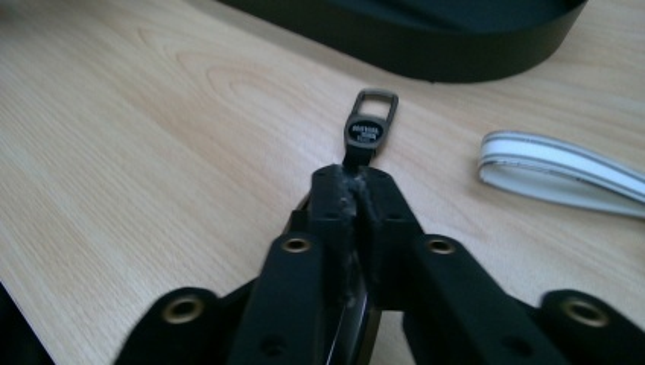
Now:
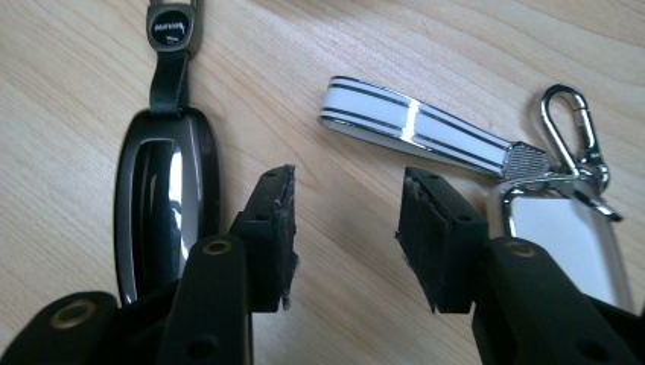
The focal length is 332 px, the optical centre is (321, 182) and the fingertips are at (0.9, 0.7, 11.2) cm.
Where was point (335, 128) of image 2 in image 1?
[492, 181]
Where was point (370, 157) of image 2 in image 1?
[529, 210]
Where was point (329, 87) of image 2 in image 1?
[484, 144]
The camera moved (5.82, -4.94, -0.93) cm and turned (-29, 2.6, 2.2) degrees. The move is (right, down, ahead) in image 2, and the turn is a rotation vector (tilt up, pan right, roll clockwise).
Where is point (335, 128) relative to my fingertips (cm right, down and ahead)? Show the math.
In image 1: (492, 181)
Lens distortion: small
With the camera's turn undone = (492, 181) rotated by (29, -2.6, -2.2) degrees = (493, -9)
Disparity in x = 493 - 335 = 158 px
Pixels from centre = 493 - 321 = 172 px
Depth = (focal length * move right - pixels from centre * move ahead) / disparity = (332 * 5.82 - 172 * (-0.93)) / 158 = (1932.24 - (-159.96)) / 158 = 2092.2 / 158 = 13.2 cm
Right of the camera = (x - centre x) * depth / focal length = (335 - 321) * 13.2 / 332 = 0.6 cm
Down from the camera = (y - centre y) * depth / focal length = (128 - 182) * 13.2 / 332 = -2.1 cm
From the fingertips = (right, down, depth) - fingertips = (0.6, -2.1, 13.2) - (0.9, 0.7, 11.2) = (-0.3, -2.8, 2.0) cm
Between the fingers? no
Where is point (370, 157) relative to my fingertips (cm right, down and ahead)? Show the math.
In image 1: (529, 210)
Lens distortion: small
With the camera's turn undone = (529, 210) rotated by (29, -2.6, -2.2) degrees = (525, 26)
Disparity in x = 525 - 370 = 155 px
Pixels from centre = 525 - 321 = 204 px
Depth = (focal length * move right - pixels from centre * move ahead) / disparity = (332 * 5.82 - 204 * (-0.93)) / 155 = (1932.24 - (-189.72)) / 155 = 2121.96 / 155 = 13.7 cm
Right of the camera = (x - centre x) * depth / focal length = (370 - 321) * 13.7 / 332 = 2.0 cm
Down from the camera = (y - centre y) * depth / focal length = (157 - 182) * 13.7 / 332 = -1.0 cm
From the fingertips = (right, down, depth) - fingertips = (2.0, -1.0, 13.7) - (0.9, 0.7, 11.2) = (1.1, -1.7, 2.5) cm
Between the fingers? no
